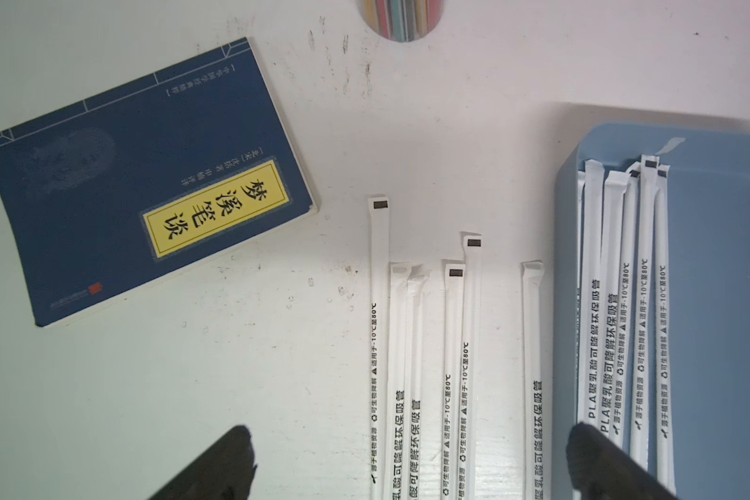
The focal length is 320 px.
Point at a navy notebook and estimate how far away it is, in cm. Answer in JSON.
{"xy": [156, 173], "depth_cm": 21.5}
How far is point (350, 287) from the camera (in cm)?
22.6
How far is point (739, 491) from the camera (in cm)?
22.6
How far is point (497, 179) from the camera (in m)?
0.24
